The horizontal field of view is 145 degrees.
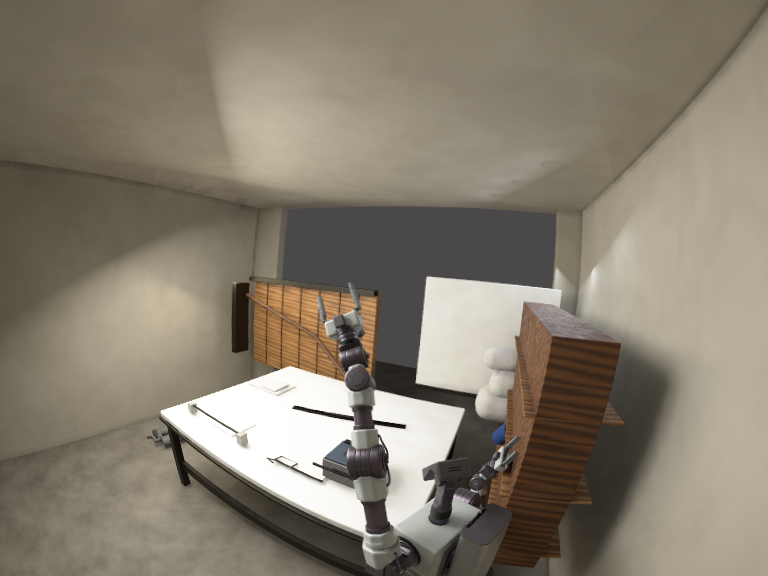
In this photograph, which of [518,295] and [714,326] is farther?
[518,295]

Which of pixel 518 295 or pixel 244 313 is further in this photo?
pixel 244 313

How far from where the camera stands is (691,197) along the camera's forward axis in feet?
2.251

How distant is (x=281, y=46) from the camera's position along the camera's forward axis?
766 millimetres

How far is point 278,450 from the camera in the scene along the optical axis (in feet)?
5.385

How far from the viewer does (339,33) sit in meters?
0.717

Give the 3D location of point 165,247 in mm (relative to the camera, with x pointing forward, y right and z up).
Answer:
(2759, -2437, 452)

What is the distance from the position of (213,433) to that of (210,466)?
3.074 feet

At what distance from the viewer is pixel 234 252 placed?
3751 mm

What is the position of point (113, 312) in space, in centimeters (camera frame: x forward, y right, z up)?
(220.9, -274.2, -24.8)

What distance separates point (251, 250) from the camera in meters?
4.042

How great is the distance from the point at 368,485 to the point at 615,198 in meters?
2.140

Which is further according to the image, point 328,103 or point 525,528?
point 328,103

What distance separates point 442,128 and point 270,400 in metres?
2.364

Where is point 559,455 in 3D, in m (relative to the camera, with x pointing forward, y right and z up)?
(0.852, 0.633, -0.605)

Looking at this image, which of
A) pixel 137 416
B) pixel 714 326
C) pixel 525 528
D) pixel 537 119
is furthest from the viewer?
pixel 137 416

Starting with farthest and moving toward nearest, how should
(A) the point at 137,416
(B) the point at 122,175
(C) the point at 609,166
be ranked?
(A) the point at 137,416
(B) the point at 122,175
(C) the point at 609,166

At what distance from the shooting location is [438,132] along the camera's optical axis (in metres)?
1.437

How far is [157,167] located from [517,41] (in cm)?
270.8

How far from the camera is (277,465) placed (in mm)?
1487

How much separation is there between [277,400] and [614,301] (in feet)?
8.710

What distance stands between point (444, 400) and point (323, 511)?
3.437m

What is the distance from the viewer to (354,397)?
30.27 inches
